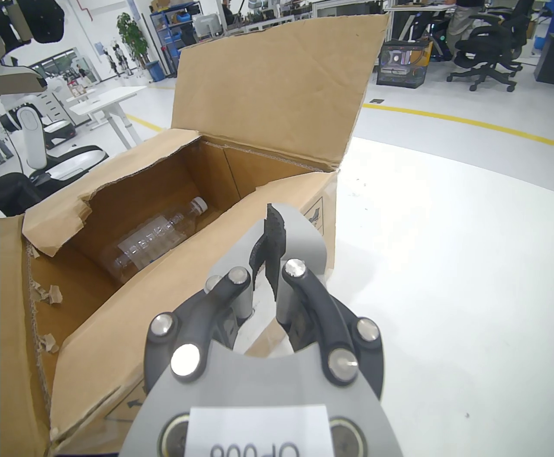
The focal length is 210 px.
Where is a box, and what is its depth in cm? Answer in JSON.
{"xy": [403, 61], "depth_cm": 207.9}
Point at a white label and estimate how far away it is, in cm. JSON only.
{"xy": [287, 430], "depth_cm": 4.5}
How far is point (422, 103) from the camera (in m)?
1.847
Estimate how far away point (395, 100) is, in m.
2.000
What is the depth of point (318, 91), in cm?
17.9
